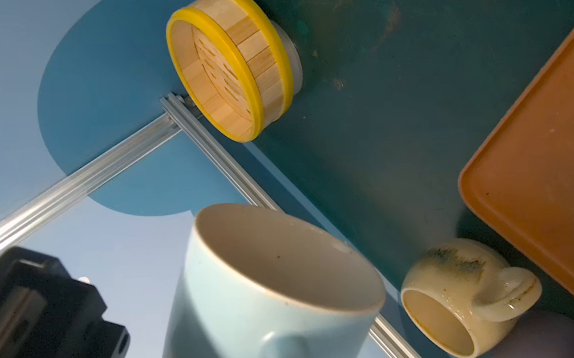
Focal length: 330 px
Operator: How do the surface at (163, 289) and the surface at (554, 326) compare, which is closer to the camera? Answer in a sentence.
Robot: Of the surface at (163, 289) and the surface at (554, 326), the camera is closer to the surface at (554, 326).
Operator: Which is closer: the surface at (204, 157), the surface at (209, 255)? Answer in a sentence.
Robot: Depth-wise, of the surface at (204, 157) and the surface at (209, 255), the nearer is the surface at (209, 255).
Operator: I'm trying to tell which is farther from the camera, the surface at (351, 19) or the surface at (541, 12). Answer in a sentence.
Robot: Of the surface at (351, 19) and the surface at (541, 12), the one sitting further away is the surface at (351, 19).
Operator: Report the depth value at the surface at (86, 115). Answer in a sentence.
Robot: The image puts the surface at (86, 115) at a depth of 55.7 centimetres.
